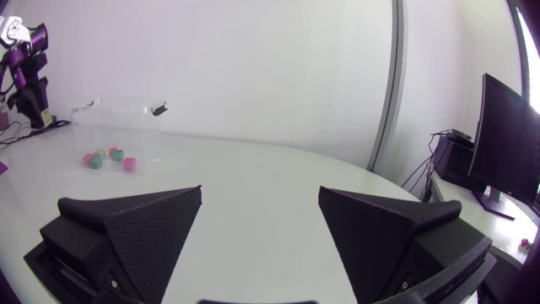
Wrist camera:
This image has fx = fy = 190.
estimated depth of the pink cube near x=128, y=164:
0.402 metres
